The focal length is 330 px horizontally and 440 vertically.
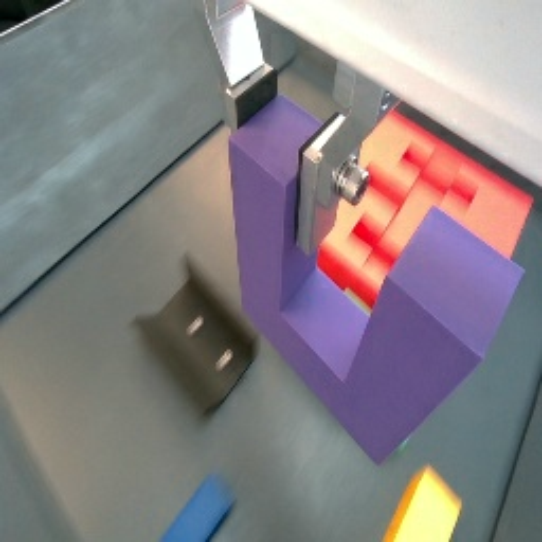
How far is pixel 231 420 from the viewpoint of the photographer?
37.1 centimetres

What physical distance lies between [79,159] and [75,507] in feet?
1.08

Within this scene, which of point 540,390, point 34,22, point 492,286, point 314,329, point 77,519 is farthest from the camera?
point 34,22

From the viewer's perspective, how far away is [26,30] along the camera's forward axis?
0.41 m

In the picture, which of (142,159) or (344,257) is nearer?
(344,257)

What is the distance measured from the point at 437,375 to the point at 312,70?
630mm

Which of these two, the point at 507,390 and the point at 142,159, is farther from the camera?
the point at 142,159

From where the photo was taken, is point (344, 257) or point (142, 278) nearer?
point (344, 257)

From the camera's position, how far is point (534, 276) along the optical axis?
0.45m

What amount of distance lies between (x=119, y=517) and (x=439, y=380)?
0.34 m

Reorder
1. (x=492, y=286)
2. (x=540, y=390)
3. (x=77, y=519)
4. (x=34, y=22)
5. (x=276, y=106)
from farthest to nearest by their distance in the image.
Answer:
(x=34, y=22) → (x=540, y=390) → (x=77, y=519) → (x=276, y=106) → (x=492, y=286)

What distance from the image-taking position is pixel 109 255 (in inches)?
18.11

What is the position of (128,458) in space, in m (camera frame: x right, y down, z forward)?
(-0.147, 0.151, 0.352)

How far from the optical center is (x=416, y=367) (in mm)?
106

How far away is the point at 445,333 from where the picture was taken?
0.299 feet

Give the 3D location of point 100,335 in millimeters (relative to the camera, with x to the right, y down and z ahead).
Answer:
(-205, 61, 410)

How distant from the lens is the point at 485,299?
94 millimetres

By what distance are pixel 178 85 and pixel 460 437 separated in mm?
537

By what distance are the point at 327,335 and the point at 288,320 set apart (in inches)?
0.75

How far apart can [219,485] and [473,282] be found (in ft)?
0.94

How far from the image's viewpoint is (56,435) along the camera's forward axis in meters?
0.36

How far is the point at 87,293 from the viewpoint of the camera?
0.43m

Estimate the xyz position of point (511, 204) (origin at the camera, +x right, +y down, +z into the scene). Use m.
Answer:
(0.327, -0.066, 0.434)
